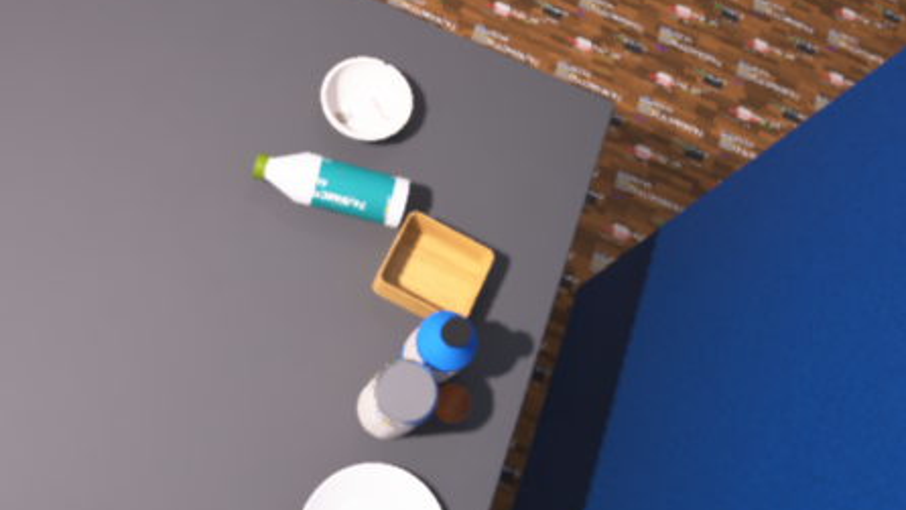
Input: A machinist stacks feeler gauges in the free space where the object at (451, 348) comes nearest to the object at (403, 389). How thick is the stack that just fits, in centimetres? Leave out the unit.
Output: 1.1
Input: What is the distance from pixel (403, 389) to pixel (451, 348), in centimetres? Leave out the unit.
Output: 6.6
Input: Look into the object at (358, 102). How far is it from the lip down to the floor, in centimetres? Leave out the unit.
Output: 3.5
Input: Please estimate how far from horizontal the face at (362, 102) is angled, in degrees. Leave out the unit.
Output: 1
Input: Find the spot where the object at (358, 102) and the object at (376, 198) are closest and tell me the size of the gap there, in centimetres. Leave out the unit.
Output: 3.6
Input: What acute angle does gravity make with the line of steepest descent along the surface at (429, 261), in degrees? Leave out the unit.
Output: 90
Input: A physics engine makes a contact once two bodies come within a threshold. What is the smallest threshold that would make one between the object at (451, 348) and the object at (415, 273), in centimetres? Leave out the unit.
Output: 0.8
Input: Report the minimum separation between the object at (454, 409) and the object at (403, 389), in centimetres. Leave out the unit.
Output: 1.6
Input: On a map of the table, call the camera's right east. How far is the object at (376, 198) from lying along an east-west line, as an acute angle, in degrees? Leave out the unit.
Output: 11
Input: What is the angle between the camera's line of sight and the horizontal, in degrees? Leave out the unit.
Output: 67
